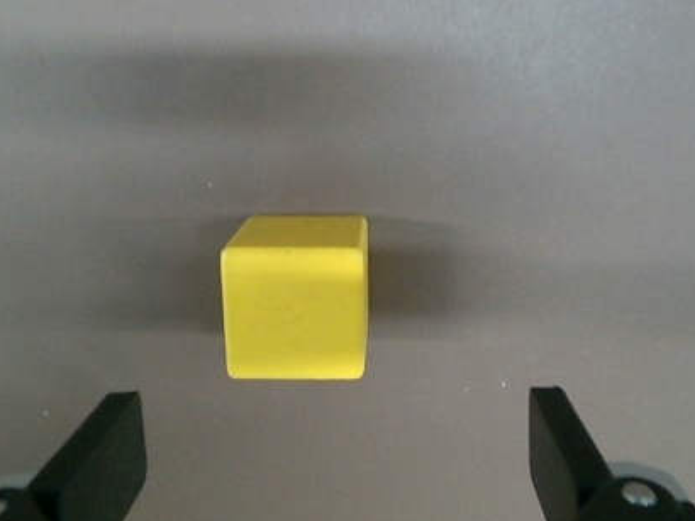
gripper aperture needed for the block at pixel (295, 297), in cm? 5.4
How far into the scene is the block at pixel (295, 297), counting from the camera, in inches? 9.4
